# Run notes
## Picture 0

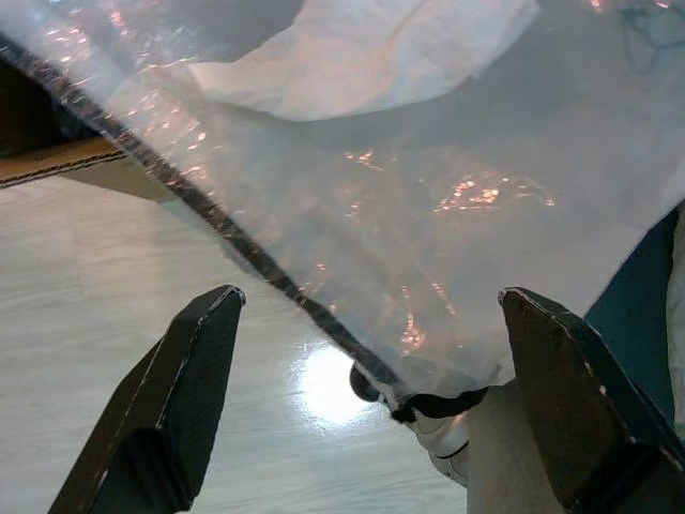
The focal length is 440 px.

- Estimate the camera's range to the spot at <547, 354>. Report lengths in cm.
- 8.8 centimetres.
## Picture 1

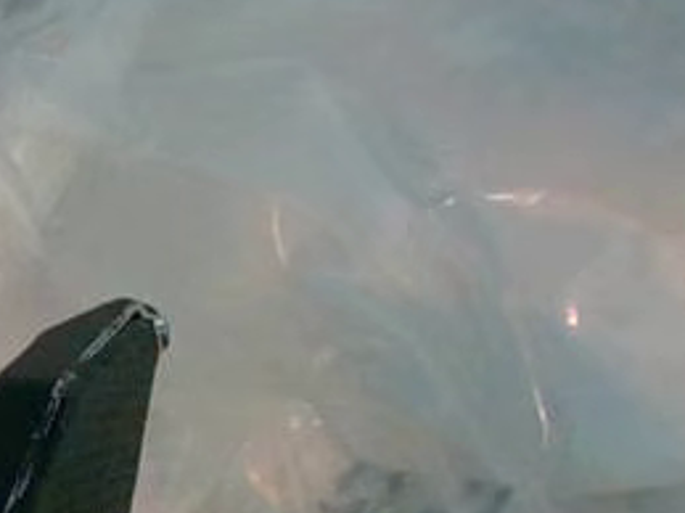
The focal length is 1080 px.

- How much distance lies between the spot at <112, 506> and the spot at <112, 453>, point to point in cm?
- 0.5 centimetres.
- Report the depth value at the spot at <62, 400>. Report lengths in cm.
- 8.6 centimetres.
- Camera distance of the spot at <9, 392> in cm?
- 8.7 centimetres.
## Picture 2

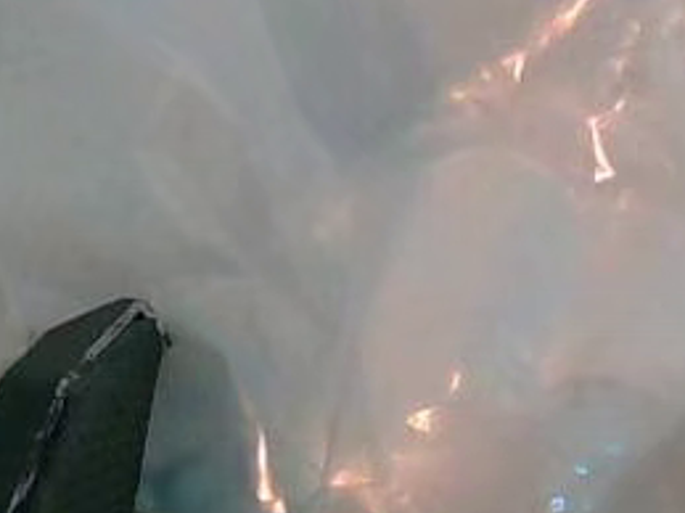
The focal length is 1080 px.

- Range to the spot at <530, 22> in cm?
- 10.8 centimetres.
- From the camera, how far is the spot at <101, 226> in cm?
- 10.7 centimetres.
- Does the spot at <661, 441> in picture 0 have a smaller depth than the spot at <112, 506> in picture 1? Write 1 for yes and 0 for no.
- 1
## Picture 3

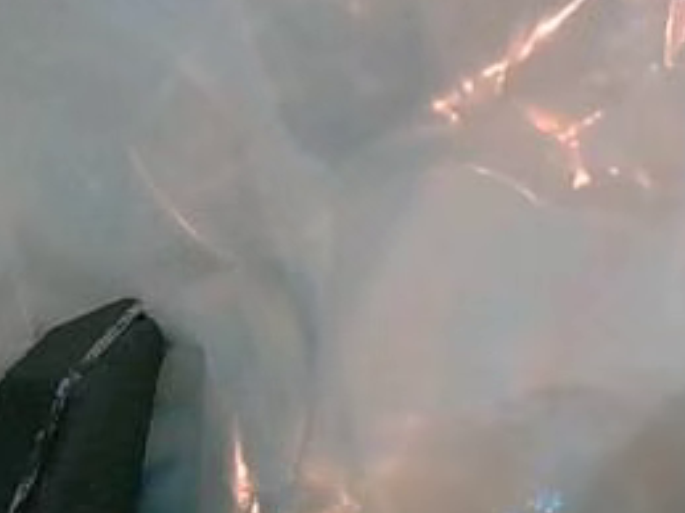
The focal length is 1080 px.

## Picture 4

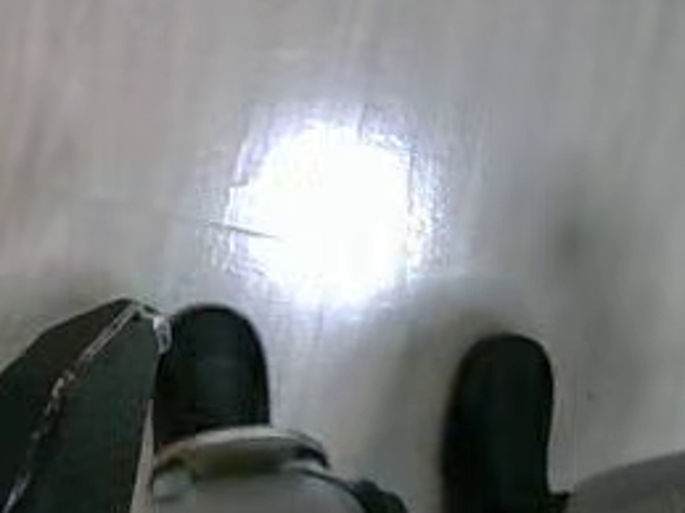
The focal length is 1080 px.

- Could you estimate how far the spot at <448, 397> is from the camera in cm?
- 69.2 centimetres.
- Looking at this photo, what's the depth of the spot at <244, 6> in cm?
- 62.6 centimetres.
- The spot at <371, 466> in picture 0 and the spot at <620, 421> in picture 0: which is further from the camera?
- The spot at <371, 466> in picture 0.
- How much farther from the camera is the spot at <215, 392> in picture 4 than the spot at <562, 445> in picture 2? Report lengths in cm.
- 53.0 centimetres.
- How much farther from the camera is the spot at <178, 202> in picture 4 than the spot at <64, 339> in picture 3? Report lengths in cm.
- 54.5 centimetres.
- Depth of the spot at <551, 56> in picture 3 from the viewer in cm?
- 10.1 centimetres.
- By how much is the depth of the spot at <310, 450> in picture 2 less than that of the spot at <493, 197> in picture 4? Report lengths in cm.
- 57.6 centimetres.
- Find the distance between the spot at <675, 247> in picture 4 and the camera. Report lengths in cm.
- 70.8 centimetres.
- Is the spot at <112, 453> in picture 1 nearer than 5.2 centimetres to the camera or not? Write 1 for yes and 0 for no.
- 0
